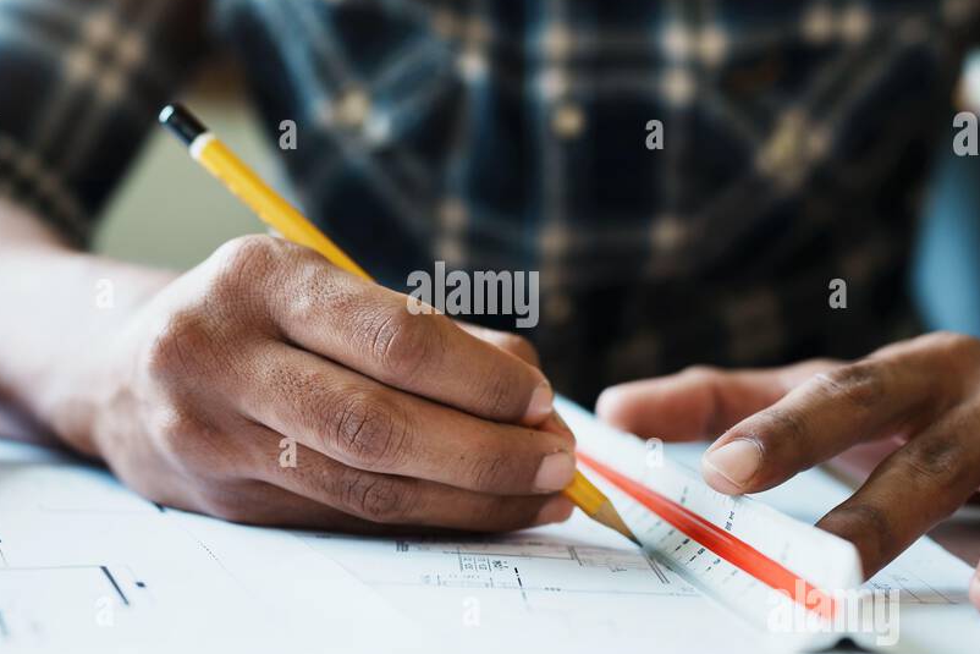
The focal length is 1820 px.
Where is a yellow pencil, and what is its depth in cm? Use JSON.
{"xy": [325, 248], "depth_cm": 40.9}
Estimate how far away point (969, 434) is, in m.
0.400
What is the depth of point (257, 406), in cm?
38.3
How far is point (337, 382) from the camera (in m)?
0.376
